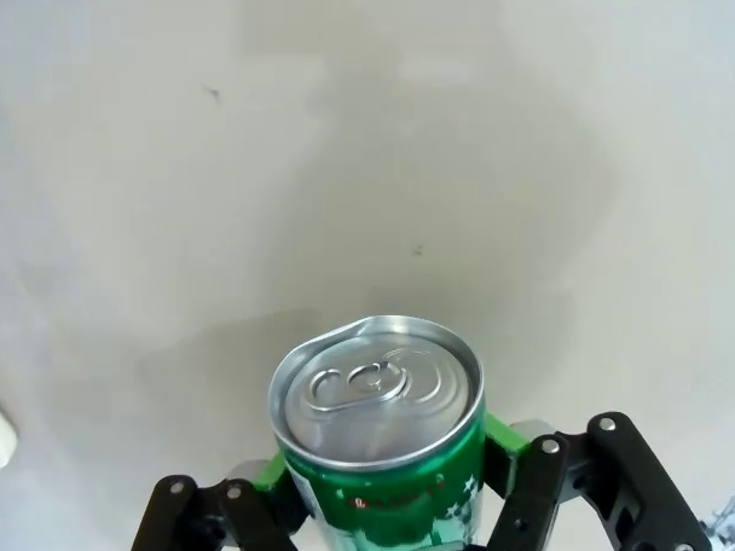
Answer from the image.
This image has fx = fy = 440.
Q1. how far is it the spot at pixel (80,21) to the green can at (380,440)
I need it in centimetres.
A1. Just about 15.7 cm.

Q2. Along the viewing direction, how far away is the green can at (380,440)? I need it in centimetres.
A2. It's about 9.6 cm away.

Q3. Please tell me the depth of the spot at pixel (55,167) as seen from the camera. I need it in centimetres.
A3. About 12.3 cm.

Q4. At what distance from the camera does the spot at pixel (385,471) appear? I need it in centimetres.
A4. It's 9.1 cm away.

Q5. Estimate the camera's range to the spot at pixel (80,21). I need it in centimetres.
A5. It's 10.4 cm away.

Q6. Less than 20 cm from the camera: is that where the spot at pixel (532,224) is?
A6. Yep.

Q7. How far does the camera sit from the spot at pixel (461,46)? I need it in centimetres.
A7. 12.0 cm, roughly.

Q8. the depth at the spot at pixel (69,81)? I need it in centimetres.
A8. Roughly 11.2 cm.

